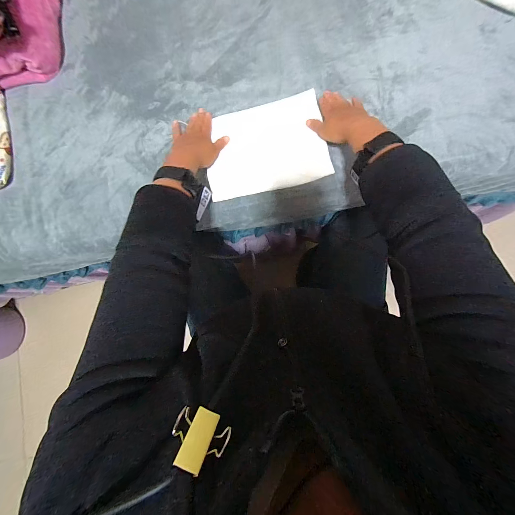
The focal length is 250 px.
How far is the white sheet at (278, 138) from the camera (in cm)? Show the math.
Endpoints: (206, 173), (327, 144)
Actual size ≈ 24.5 cm
Size in pixels = sqrt((327 - 206)^2 + (173 - 144)^2) = 124 px
Depth = focal length * actual size / size in pixels = 250 * 24.5 / 124 = 49.4 cm
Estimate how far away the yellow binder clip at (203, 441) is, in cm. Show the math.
Endpoints: (198, 407), (198, 475)
Actual size ≈ 4.3 cm
Size in pixels = 475 - 407 = 68 px
Depth = focal length * actual size / size in pixels = 250 * 4.3 / 68 = 15.8 cm
